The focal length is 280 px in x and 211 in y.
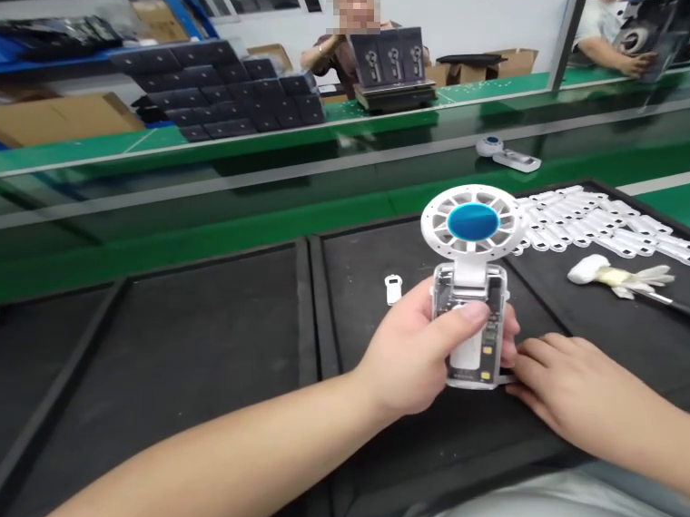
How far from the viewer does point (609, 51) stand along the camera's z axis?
87.8 centimetres

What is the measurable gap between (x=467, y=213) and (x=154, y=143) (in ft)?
4.459

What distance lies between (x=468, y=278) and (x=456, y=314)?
0.030m

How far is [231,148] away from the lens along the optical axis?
3.865ft

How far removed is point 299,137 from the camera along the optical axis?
1082 millimetres

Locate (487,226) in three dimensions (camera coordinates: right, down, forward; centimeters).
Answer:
(7.7, -2.3, 14.0)

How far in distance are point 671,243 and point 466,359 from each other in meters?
0.425

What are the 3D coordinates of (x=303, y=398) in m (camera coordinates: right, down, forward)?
(-0.024, 0.123, 0.216)

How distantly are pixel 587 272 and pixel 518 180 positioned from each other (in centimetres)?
38.0

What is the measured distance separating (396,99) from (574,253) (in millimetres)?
971

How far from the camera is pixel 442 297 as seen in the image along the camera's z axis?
0.569ft

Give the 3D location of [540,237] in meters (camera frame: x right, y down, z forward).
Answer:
(0.300, -0.042, 0.375)

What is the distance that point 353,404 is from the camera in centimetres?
18.7

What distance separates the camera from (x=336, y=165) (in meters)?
1.067

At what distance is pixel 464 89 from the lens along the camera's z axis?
3.533ft

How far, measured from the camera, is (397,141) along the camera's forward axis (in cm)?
117.0

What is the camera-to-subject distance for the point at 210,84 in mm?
954
